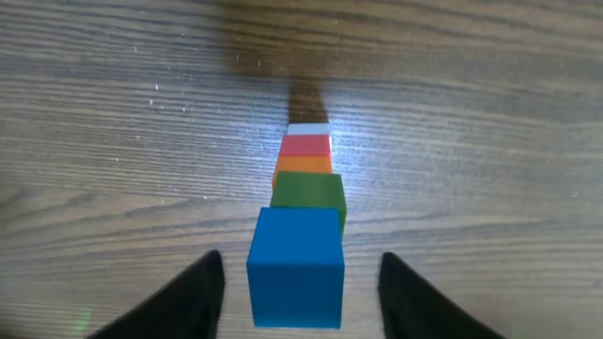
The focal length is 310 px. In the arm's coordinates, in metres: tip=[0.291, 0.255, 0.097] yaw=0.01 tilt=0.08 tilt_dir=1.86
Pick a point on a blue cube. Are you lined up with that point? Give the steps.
Blue cube: at (296, 266)
Going straight down, the gripper lands at: (300, 267)
Offset right in the image ≈ -0.001 m
Offset up in the image ≈ 0.012 m
Image right, in the arm's axes = (cos(yaw), sin(yaw)) = (cos(0.01), sin(0.01)) = (1.000, 0.010)
Image up, in the arm's axes = (-sin(yaw), cos(yaw)) = (-0.010, 1.000)
Move = offset right * image right + offset up * image up = -0.001 * (1.000, 0.010) + 0.012 * (-0.010, 1.000) = (-0.001, 0.012) m
New position = tip + move = (0.291, 0.255) + (-0.001, 0.012) = (0.290, 0.267) m
Length of the move = sqrt((-0.001)^2 + 0.012^2) = 0.012 m
Lined up (within 0.02 m)? 0.012 < 0.02, so yes
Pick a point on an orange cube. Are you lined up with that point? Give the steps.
Orange cube: at (315, 164)
Going straight down, the gripper lands at: (300, 267)
Offset right in the image ≈ 0.004 m
Offset up in the image ≈ 0.016 m
Image right, in the arm's axes = (cos(yaw), sin(yaw)) = (cos(0.01), sin(0.01)) = (1.000, 0.010)
Image up, in the arm's axes = (-sin(yaw), cos(yaw)) = (-0.010, 1.000)
Move = offset right * image right + offset up * image up = 0.004 * (1.000, 0.010) + 0.016 * (-0.010, 1.000) = (0.004, 0.016) m
New position = tip + move = (0.291, 0.255) + (0.004, 0.016) = (0.295, 0.271) m
Length of the move = sqrt(0.004^2 + 0.016^2) = 0.016 m
Lined up (within 0.02 m)? 0.016 < 0.02, so yes
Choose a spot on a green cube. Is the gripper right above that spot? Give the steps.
Green cube: at (304, 189)
Going straight down, the gripper lands at: (300, 267)
Offset right in the image ≈ 0.000 m
Offset up in the image ≈ 0.016 m
Image right, in the arm's axes = (cos(yaw), sin(yaw)) = (cos(0.01), sin(0.01)) = (1.000, 0.010)
Image up, in the arm's axes = (-sin(yaw), cos(yaw)) = (-0.010, 1.000)
Move = offset right * image right + offset up * image up = 0.000 * (1.000, 0.010) + 0.016 * (-0.010, 1.000) = (0.000, 0.016) m
New position = tip + move = (0.291, 0.255) + (0.000, 0.016) = (0.291, 0.271) m
Length of the move = sqrt(0.000^2 + 0.016^2) = 0.016 m
Lined up (within 0.02 m)? 0.016 < 0.02, so yes
